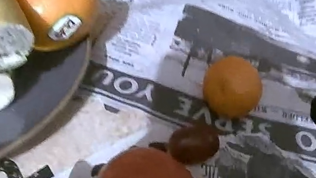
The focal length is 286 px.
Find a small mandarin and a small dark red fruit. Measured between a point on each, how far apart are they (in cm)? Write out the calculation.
Small mandarin: pixel (231, 86), depth ≈ 15.7 cm
Small dark red fruit: pixel (193, 142), depth ≈ 14.6 cm
Offset across the image ≈ 3.9 cm
Depth offset = 15.7 - 14.6 = 1.1 cm
Straight-line distance = √(offset across the image² + depth offset²) = √(3.9² + 1.1²) = 4.1 cm
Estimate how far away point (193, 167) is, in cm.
15.1
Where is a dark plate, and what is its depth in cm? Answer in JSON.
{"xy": [29, 123], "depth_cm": 14.4}
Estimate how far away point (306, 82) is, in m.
0.199
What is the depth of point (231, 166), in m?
0.151
